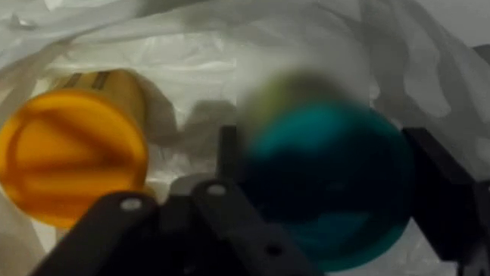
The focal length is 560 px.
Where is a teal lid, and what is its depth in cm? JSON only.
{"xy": [327, 184], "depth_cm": 15.8}
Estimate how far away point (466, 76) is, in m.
0.190
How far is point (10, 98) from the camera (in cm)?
19.7
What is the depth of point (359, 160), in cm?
15.7
